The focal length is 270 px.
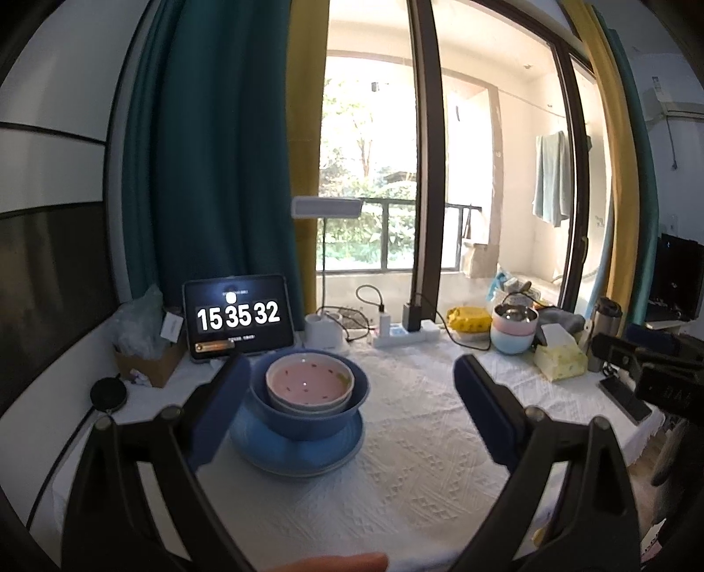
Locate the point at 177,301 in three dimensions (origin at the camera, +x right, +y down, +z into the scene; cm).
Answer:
(-44.3, 4.4, 59.1)

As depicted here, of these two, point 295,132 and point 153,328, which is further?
point 295,132

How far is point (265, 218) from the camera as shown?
56.4 cm

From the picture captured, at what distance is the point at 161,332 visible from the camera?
418mm

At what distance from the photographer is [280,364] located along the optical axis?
0.376 metres

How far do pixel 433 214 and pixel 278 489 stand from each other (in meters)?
0.749

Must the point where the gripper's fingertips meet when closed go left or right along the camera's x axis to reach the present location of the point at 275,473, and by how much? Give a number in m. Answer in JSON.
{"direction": "left", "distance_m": 0.087}

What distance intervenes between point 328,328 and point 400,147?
1944mm

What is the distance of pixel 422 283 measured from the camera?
2.629 ft

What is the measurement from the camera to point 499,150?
2.012 meters

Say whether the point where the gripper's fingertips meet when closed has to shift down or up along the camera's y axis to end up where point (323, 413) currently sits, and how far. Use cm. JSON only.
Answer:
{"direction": "down", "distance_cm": 12.4}

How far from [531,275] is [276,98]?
272.9cm

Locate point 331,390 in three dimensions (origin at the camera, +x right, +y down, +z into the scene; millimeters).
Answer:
(-27, 158, 380)

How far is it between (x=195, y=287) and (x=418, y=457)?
54.4 centimetres

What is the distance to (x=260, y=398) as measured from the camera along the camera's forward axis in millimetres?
307

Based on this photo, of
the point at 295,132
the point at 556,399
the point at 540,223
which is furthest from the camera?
the point at 540,223

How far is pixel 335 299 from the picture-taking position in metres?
2.179

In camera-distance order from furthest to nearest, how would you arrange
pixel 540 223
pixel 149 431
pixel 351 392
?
pixel 540 223, pixel 351 392, pixel 149 431

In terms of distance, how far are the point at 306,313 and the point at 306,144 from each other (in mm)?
408

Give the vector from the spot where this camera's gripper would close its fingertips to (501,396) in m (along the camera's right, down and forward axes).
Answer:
(0.056, 0.006, -0.049)

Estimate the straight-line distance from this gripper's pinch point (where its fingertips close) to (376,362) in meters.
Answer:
0.466

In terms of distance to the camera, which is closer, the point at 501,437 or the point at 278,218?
the point at 501,437

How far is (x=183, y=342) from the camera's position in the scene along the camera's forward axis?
20.16 inches

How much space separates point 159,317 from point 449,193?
2.413 m

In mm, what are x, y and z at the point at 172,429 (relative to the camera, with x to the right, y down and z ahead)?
(-58, 47, 64)

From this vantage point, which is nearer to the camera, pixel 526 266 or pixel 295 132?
pixel 295 132

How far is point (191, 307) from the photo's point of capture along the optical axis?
0.515 meters
